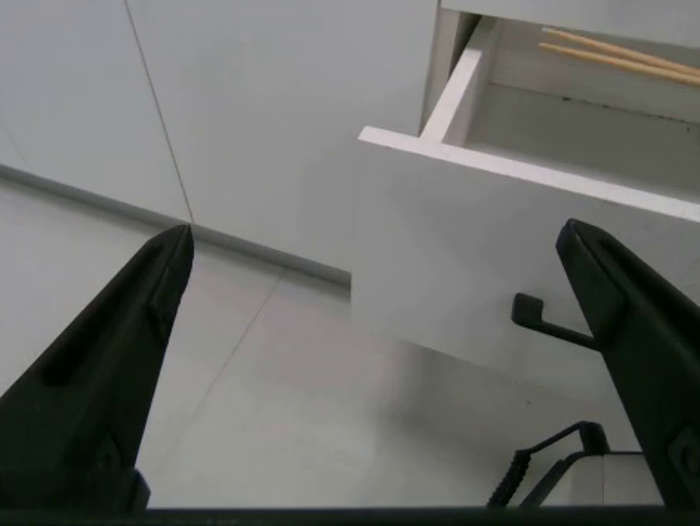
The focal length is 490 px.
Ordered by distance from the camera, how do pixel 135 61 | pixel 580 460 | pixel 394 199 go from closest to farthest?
pixel 394 199
pixel 580 460
pixel 135 61

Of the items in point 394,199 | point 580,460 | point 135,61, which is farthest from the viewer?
point 135,61

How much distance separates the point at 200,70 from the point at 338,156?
207mm

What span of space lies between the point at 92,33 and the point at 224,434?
0.59 m

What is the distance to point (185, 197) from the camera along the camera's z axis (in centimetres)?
80.4

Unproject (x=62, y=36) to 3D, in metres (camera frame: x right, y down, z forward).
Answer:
(-0.396, -0.312, 0.664)

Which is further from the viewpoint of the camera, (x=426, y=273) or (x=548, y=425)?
(x=548, y=425)

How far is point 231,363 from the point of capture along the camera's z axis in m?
0.78

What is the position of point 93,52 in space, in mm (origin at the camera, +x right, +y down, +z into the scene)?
(-353, -290, 664)

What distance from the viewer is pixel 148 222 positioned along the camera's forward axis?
966mm

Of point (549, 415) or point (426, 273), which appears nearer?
point (426, 273)

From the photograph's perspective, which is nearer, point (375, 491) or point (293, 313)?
point (375, 491)

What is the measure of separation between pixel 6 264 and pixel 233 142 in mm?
560

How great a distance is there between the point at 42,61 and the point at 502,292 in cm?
74.0

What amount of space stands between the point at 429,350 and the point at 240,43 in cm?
53.7

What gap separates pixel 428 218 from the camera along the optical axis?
34.7cm

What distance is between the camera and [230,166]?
71.7cm

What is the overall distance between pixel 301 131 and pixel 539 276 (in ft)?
1.27

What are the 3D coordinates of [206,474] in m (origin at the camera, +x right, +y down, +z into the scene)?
(-0.203, 0.300, 0.673)

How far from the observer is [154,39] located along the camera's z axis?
612 millimetres

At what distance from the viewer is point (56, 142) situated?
0.83m

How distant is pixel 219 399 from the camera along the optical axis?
741 mm

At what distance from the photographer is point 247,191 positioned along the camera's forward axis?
2.427 feet
